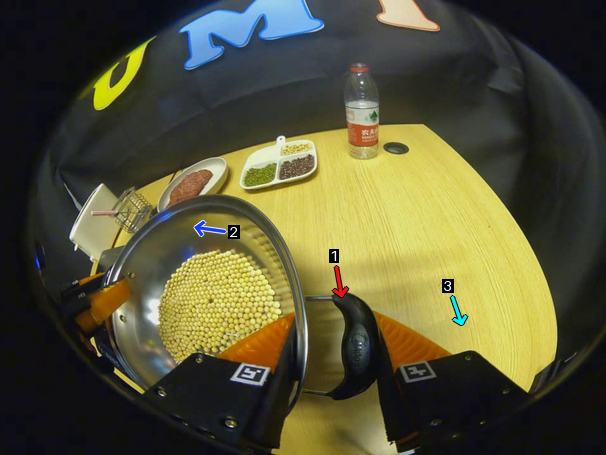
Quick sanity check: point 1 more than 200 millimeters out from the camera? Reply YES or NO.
NO
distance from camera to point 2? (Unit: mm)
221 millimeters
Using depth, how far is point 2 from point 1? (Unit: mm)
190 millimeters
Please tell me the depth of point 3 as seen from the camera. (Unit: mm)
147 millimeters
